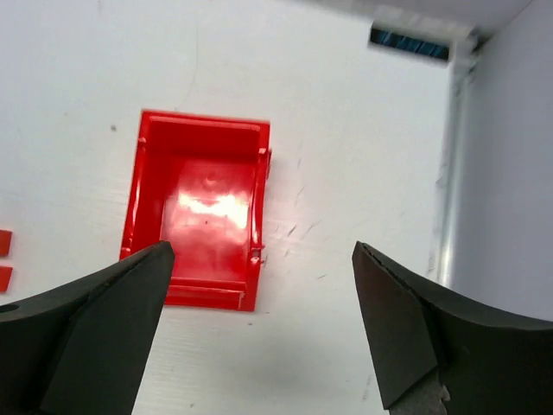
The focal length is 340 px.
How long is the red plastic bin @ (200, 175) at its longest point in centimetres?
18.4
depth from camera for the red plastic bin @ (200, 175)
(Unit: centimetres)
39.2
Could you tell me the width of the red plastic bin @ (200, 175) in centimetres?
12.2
